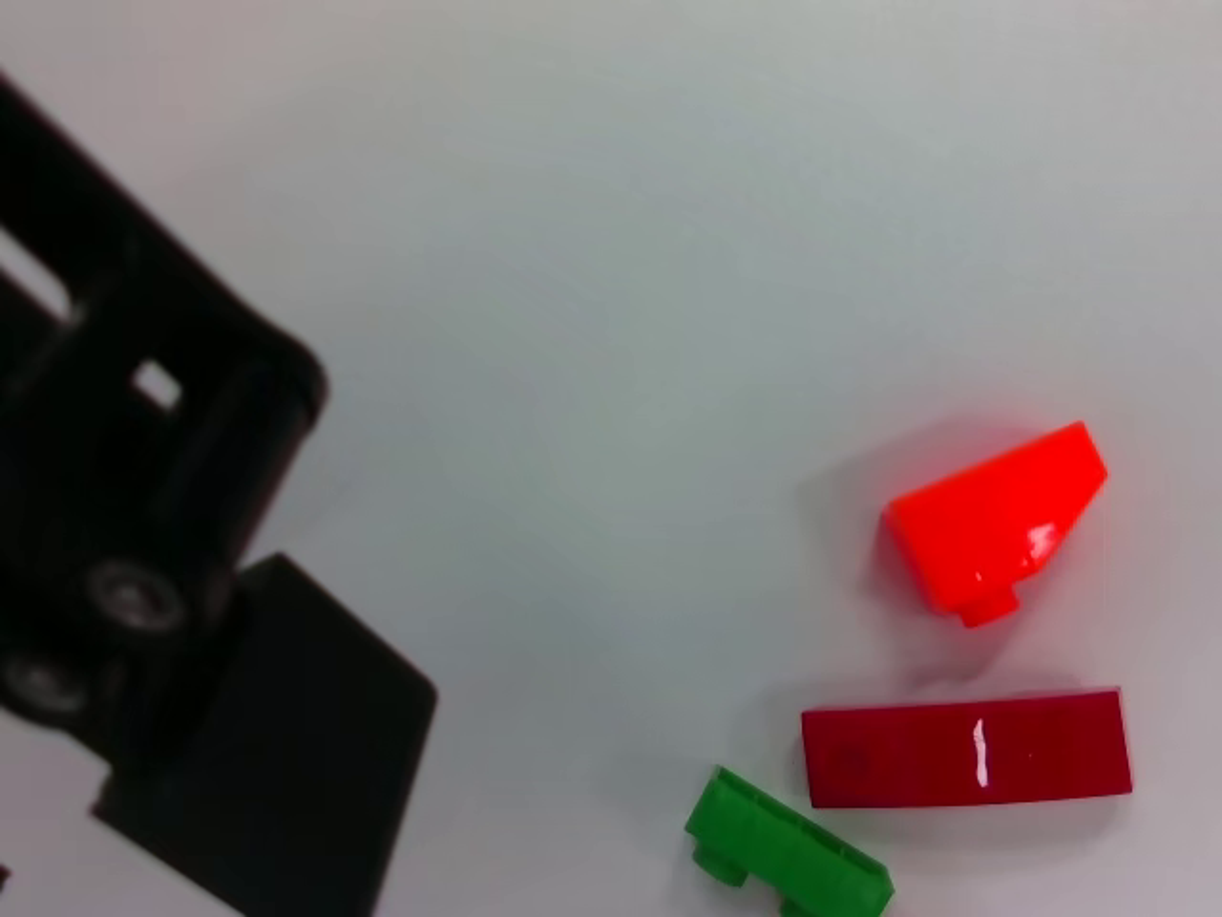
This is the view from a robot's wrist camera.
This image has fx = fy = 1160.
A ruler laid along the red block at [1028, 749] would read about five centimetres.
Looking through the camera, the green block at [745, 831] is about eighteen centimetres away.
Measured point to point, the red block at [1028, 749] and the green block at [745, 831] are four centimetres apart.
